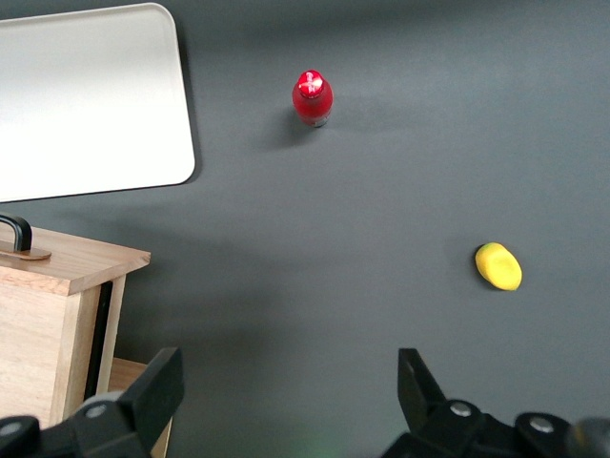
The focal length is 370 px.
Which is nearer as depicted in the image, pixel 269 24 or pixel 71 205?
pixel 269 24

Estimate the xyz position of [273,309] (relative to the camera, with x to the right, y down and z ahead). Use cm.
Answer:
(-6.2, 13.6, 62.5)

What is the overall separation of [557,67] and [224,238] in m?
0.591

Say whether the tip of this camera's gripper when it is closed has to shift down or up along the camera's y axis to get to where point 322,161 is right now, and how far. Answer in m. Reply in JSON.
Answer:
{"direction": "up", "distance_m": 0.162}

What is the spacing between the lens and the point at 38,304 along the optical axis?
341 millimetres

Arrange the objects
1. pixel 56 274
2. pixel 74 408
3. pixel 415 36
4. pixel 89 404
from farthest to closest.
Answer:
pixel 415 36
pixel 74 408
pixel 56 274
pixel 89 404

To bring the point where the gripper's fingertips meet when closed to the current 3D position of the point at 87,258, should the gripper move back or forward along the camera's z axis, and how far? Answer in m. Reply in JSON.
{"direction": "forward", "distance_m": 0.230}

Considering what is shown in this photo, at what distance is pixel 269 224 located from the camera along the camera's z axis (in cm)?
60.6

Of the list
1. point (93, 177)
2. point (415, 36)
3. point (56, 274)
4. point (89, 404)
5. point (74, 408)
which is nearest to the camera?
point (89, 404)

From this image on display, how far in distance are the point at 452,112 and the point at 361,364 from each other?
0.445m

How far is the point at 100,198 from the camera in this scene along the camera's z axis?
605 millimetres

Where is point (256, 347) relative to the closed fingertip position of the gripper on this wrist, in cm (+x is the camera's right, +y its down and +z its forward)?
(-8.1, 15.1, 48.0)

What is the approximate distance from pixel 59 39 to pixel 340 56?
44.3 centimetres

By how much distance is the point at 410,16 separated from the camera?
1.836 feet

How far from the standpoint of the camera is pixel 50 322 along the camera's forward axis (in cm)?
34.4

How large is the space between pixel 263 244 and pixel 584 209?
529 millimetres

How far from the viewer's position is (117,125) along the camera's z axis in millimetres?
588

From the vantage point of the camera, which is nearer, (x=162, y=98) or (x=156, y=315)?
(x=162, y=98)

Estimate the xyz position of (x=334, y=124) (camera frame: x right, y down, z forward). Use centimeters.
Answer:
(3.9, -16.7, 58.3)

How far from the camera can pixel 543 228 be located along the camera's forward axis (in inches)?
23.59

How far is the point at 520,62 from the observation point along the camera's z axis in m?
0.565

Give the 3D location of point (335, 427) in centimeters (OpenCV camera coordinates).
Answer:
(4.6, 35.5, 65.3)

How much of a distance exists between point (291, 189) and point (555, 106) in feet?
1.434

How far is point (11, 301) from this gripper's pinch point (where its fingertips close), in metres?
0.333

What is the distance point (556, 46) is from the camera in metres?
0.561

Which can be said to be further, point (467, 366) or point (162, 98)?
point (467, 366)

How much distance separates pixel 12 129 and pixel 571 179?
910mm
